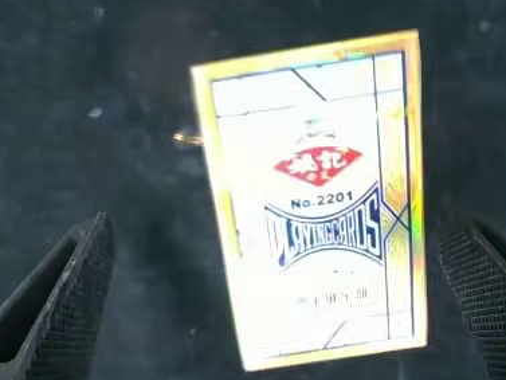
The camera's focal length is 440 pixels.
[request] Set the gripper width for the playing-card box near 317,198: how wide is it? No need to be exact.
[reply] 6 cm
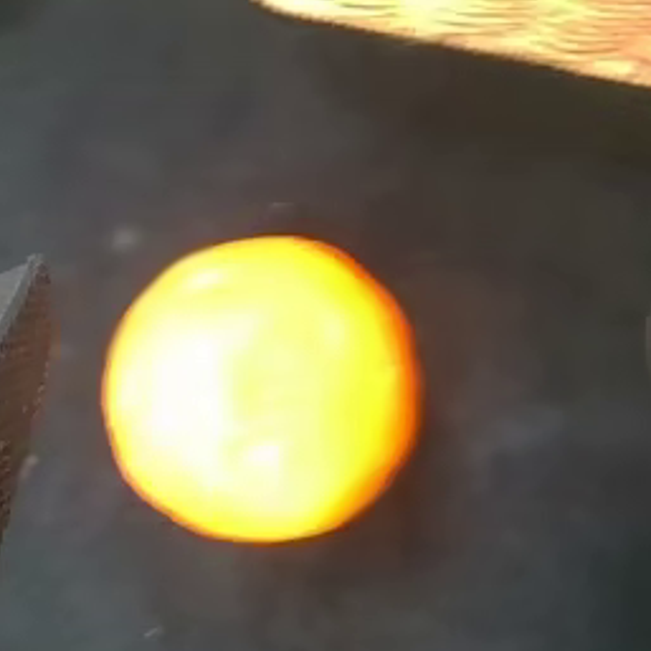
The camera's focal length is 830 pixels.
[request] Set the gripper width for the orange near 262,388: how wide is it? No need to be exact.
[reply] 7 cm
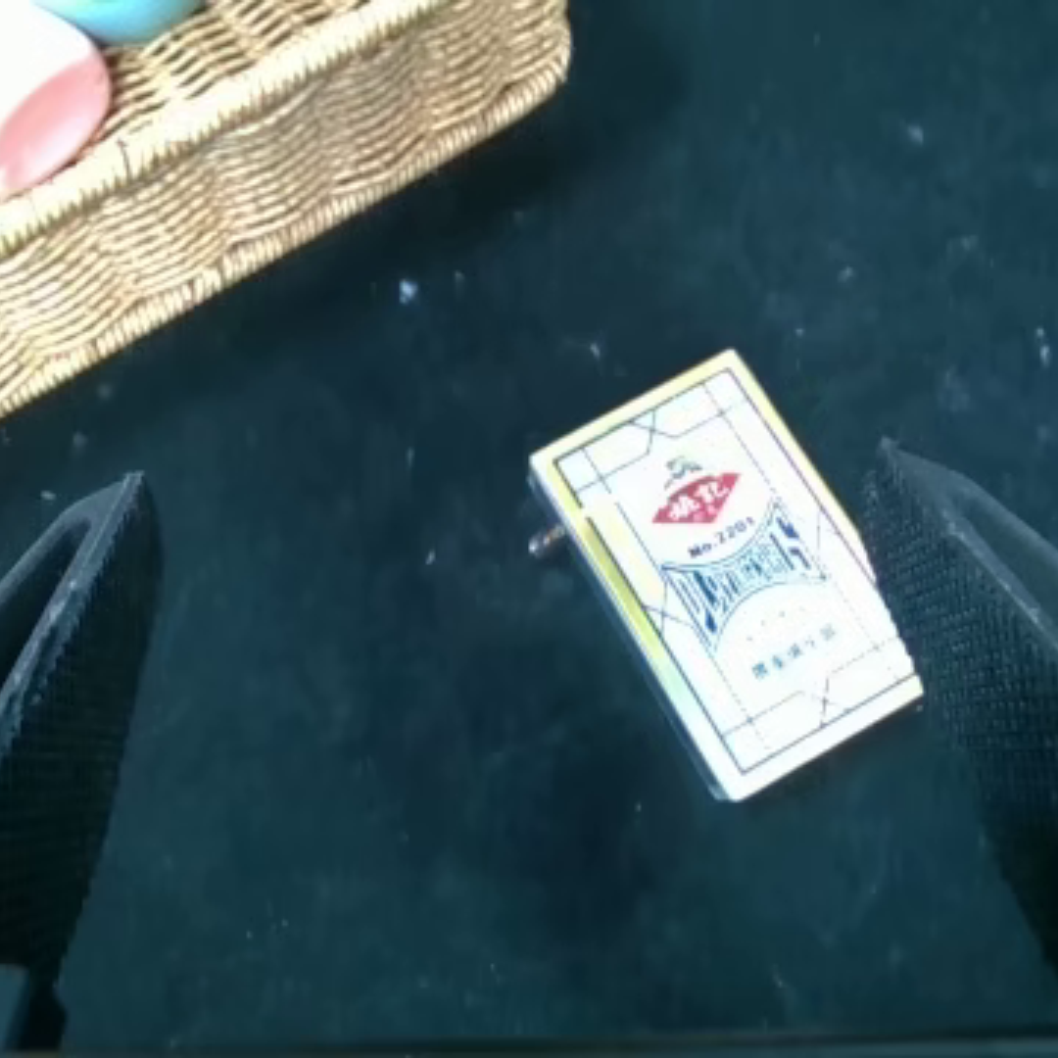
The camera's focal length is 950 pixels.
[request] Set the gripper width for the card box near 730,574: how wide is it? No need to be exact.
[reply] 6 cm
